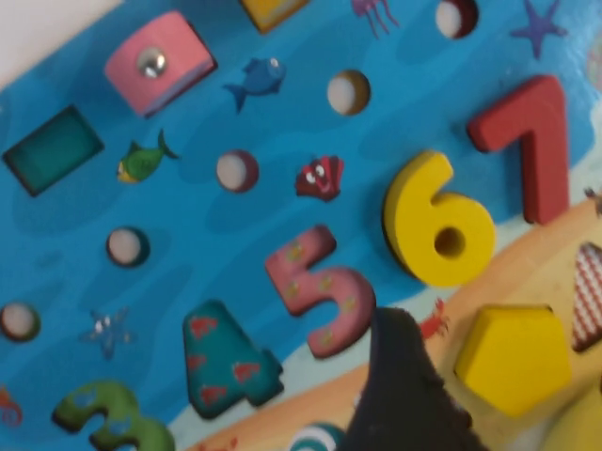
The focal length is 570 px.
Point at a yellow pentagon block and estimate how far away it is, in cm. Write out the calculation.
Position in the image: (513, 357)
Edges: (456, 361), (569, 361)
Apparent span = 569 - 456 = 113 px
Actual span ≈ 3.4 cm
Distance = focal length * actual span / apparent span = 570 * 3.4 / 113 = 17.2 cm
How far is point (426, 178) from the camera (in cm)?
16.0
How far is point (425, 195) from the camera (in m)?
0.16
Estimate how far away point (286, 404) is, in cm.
18.2
